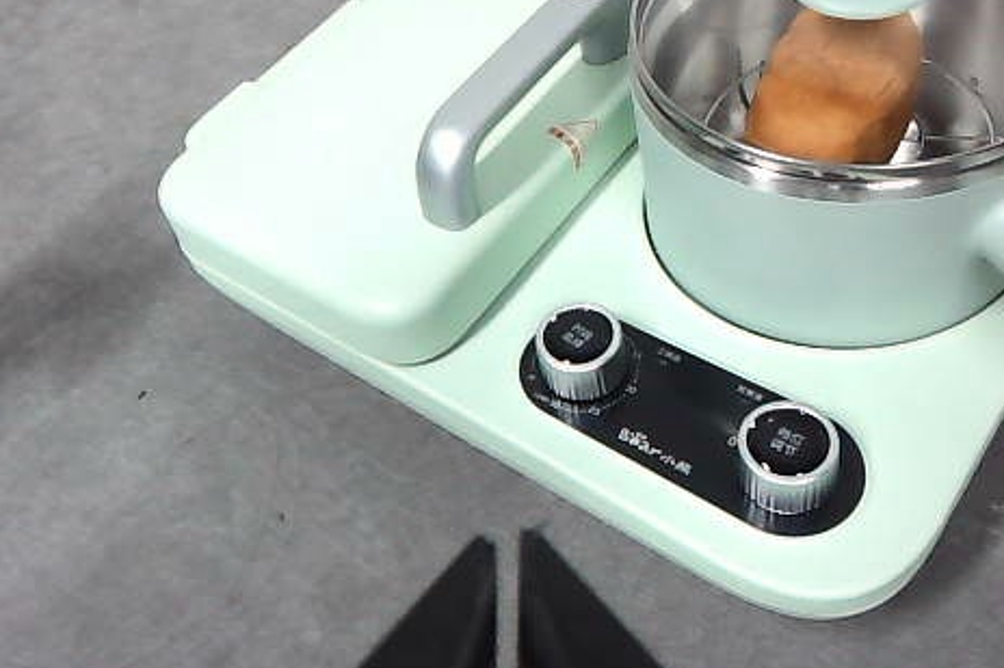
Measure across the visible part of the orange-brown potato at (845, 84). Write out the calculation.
Physical size ≈ 5.1 cm
Edge pixels: (764, 74), (914, 94)
Size in pixels = sqrt((914 - 764)^2 + (94 - 74)^2) = 151 px
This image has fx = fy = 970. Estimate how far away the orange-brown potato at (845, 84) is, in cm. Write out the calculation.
Depth = focal length * physical size / size in pixels = 970 * 5.1 / 151 = 32.8 cm
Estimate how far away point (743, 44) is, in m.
0.39
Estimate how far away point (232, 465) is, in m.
0.45
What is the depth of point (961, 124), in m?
0.37
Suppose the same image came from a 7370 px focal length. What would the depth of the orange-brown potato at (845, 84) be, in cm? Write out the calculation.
Depth = focal length * physical size / size in pixels = 7370 * 5.1 / 151 = 248.9 cm
